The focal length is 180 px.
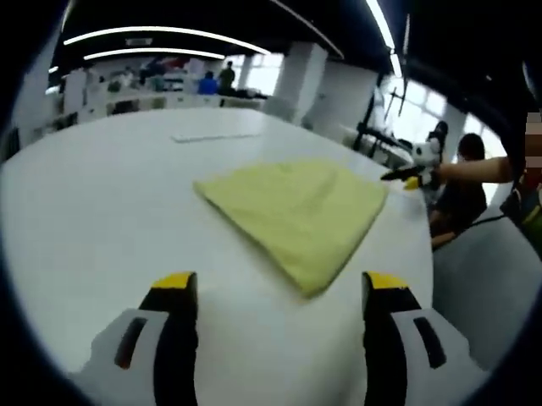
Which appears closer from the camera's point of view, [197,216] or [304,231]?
[197,216]

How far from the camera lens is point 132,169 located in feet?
0.748

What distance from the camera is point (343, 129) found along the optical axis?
2162 mm

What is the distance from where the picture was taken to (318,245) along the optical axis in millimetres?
196

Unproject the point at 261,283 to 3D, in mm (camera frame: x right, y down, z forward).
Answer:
(-15, 74, 142)

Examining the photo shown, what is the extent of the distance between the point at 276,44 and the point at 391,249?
219.87 inches

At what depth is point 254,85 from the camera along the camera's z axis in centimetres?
466.5

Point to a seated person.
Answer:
(461,190)

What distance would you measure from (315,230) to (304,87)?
170.85 inches

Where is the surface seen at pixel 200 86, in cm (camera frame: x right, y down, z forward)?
(-112.6, -160.9, 205.2)

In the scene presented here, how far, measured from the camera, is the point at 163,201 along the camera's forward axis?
191 millimetres

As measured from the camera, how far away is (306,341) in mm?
103

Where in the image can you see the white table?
(93,211)

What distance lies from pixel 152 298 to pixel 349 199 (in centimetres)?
32.5

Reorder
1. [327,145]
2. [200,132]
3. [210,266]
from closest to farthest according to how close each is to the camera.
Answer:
1. [210,266]
2. [200,132]
3. [327,145]

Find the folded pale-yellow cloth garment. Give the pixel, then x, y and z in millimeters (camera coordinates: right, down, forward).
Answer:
(296, 211), at (25, 19, 245)

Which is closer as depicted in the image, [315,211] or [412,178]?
[315,211]

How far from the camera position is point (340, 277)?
16.4 centimetres

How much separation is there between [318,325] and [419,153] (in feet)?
1.583

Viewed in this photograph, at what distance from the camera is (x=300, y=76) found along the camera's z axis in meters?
3.526
